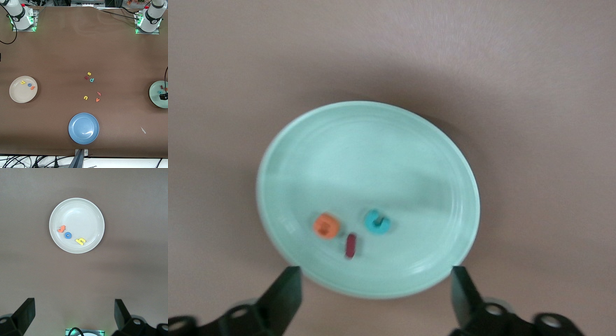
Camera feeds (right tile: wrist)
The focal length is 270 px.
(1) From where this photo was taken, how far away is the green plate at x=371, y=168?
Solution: 24.5cm.
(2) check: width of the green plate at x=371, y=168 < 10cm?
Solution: No.
